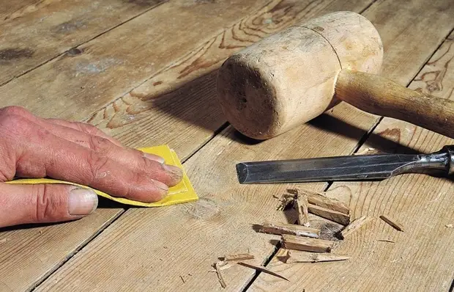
The direct distance between the wood splinter @ (313, 257) and the yellow sandpaper @ (173, 192) works out to 0.10 meters.
The distance separating the wood shaving @ (262, 269) and the surface at (184, 174) is roughly 0.10 meters.
Measured from the camera, the wood splinter @ (313, 257) is 0.49 meters away.
The camera sees the yellow sandpaper at a depth of 0.54 meters.
In camera coordinates, the wood shaving @ (262, 269) has a depth of 0.48 meters.
The photo places the surface at (243, 166) at a depth of 0.56 meters.
